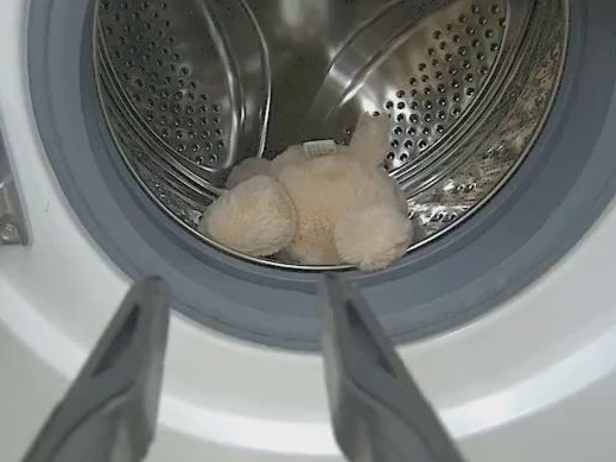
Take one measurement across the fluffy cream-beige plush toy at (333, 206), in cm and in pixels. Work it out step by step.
Actual size ≈ 15.5 cm
Edge pixels: (225, 247), (396, 183)
Apparent size = √((396 - 225)² + (247 - 183)²) = 183 px
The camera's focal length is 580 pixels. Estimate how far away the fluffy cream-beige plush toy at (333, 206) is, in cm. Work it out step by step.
Distance = focal length × actual size / apparent size = 580 × 15.5 / 183 = 49.1 cm
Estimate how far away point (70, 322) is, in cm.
40.3
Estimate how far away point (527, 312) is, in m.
0.386
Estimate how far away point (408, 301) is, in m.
0.396
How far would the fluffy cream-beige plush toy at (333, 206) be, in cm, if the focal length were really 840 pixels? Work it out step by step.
Distance = focal length × actual size / apparent size = 840 × 15.5 / 183 = 71.1 cm
